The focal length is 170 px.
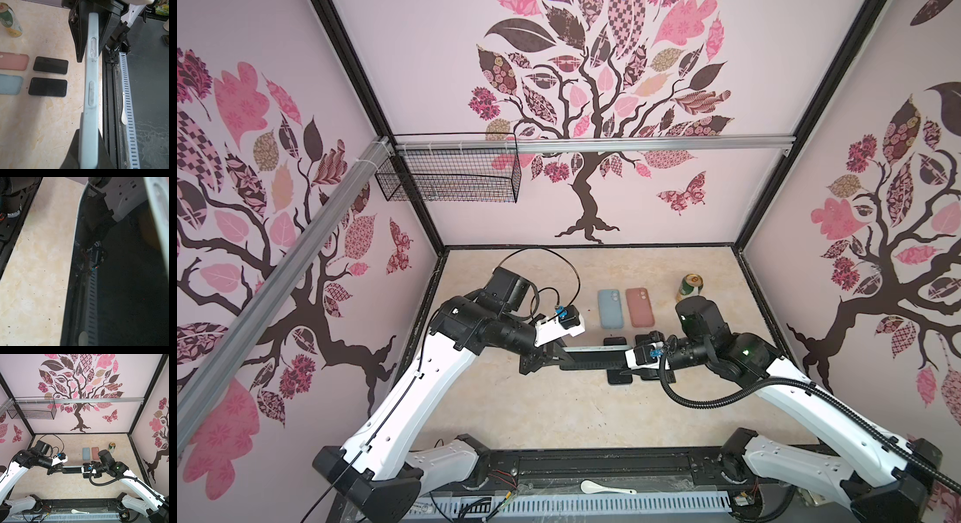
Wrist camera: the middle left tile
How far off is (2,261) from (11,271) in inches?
1.22

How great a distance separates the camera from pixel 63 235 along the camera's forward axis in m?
0.478

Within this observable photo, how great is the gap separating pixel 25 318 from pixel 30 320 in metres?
0.011

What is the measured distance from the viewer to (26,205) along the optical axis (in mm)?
484

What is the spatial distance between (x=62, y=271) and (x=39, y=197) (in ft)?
0.819

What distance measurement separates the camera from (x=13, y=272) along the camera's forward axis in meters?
0.368

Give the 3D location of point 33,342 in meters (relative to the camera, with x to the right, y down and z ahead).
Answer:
(-0.097, 0.142, 0.313)

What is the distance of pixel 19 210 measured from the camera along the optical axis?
0.447 m

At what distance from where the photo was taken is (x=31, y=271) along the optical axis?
1.267 feet

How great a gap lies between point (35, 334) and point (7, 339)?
49mm

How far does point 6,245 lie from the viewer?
1.312ft

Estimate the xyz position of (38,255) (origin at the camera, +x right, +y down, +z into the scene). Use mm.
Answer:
(-115, -15, 416)

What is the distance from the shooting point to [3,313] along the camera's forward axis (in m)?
0.319

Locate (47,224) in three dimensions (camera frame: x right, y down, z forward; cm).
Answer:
(-10.8, -9.8, 47.7)

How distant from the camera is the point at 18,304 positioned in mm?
338

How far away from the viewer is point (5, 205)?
396 millimetres
